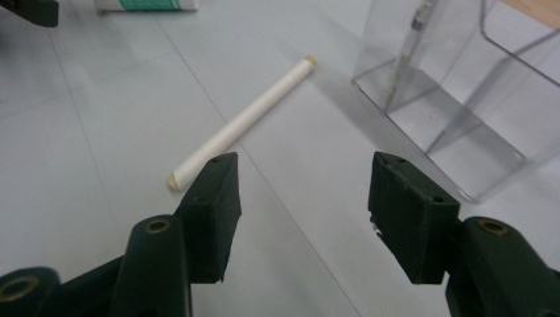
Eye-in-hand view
How far is the white stick located at column 241, row 122 from me, looking through this camera? Report lengths in m.
=> 0.197m
Estimate how far from the lens the thin pen located at column 411, row 49 is. Report lengths in m.
=> 0.165m
Check whether the distance from the camera to the spot at column 98, row 297 exceeds 0.03m.
=> yes
Roughly how much farther back than the spot at column 32, row 156 is the spot at column 194, row 27? Report lengths in m.
=> 0.070m
